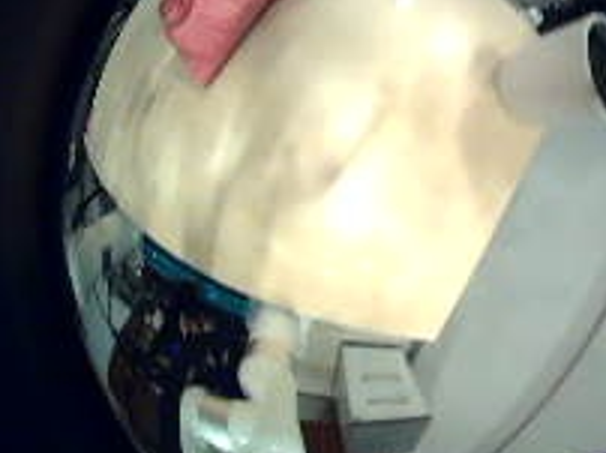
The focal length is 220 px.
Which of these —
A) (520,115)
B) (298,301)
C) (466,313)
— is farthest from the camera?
(466,313)

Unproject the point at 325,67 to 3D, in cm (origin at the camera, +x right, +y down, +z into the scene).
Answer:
(0.4, -24.3, 33.6)

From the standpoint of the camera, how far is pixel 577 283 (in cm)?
32.0

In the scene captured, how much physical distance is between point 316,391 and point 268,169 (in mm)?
1713

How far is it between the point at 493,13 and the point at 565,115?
11.03 inches

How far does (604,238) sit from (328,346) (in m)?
1.529

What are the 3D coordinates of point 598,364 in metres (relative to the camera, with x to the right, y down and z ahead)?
(0.686, 0.461, 0.188)

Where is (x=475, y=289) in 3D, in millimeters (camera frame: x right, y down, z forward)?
(748, 329, 832)

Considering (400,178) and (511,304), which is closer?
(400,178)

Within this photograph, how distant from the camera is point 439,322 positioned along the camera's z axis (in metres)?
0.434

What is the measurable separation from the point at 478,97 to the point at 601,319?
740mm

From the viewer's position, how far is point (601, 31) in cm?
4.5

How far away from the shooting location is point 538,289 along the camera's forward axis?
0.478 meters

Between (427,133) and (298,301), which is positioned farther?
(298,301)

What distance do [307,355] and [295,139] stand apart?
1409mm

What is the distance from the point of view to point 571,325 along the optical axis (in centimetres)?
31.4

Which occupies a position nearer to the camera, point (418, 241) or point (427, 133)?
point (427, 133)

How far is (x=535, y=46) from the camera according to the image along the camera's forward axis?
0.152 m

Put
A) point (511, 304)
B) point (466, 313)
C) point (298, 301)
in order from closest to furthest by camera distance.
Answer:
point (298, 301)
point (511, 304)
point (466, 313)

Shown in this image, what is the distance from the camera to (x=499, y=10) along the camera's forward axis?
21.6 centimetres

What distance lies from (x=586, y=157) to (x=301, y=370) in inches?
78.09

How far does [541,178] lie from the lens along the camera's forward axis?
1.796 ft

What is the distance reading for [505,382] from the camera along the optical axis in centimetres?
53.1
